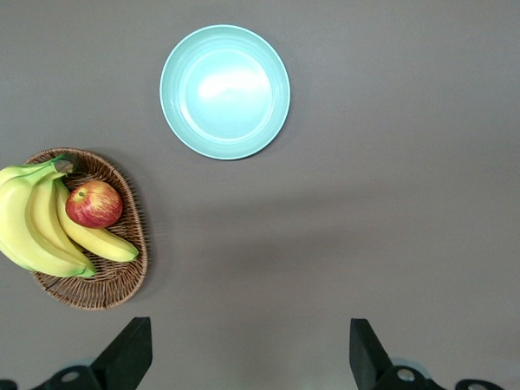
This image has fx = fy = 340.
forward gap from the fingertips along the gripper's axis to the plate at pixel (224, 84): 0.380 meters
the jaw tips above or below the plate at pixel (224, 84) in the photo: below
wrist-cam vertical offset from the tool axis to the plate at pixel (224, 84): 0.209 meters up
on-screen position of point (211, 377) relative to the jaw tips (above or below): below
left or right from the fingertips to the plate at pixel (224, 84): left
